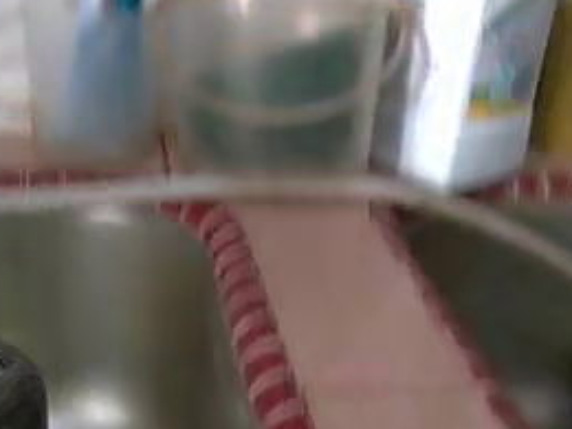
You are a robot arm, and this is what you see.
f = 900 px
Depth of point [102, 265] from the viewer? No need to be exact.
18 in
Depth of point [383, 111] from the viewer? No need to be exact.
19 in
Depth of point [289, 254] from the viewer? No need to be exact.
16 in
